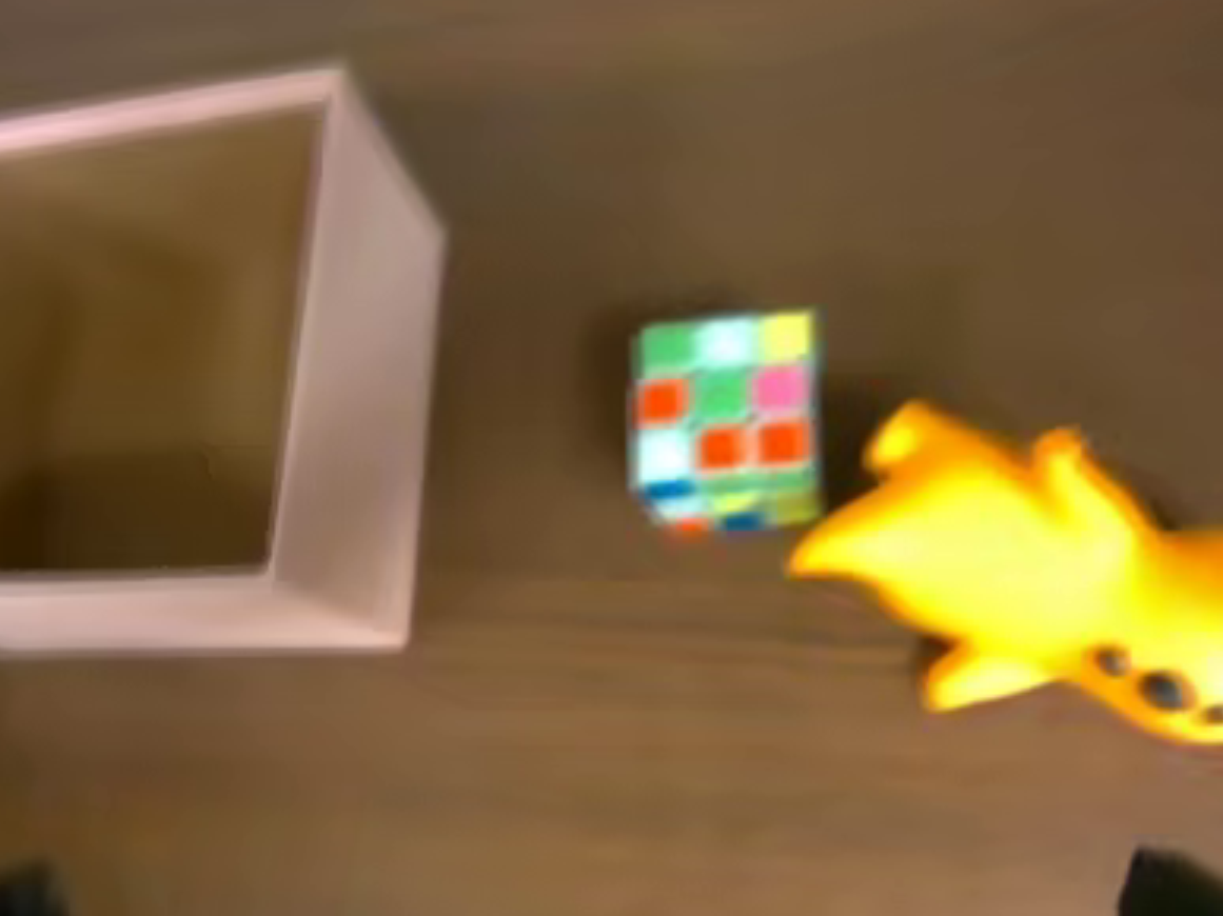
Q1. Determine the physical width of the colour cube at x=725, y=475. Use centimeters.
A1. 5.9

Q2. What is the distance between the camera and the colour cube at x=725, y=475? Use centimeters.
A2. 33.2

